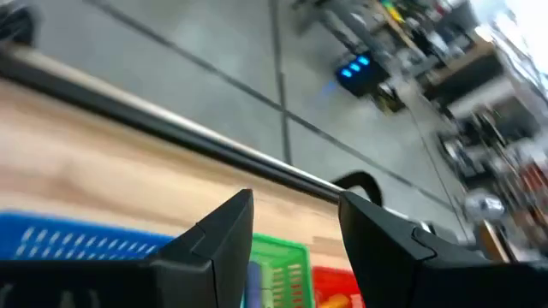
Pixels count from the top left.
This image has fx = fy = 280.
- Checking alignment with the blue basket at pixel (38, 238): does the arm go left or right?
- Left
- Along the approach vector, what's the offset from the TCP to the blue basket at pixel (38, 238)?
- 5.1 centimeters
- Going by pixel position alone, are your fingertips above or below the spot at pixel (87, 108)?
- Below
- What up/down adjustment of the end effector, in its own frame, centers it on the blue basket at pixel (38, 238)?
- 5.4 centimeters down
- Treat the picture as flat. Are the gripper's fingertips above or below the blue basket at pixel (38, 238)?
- Above
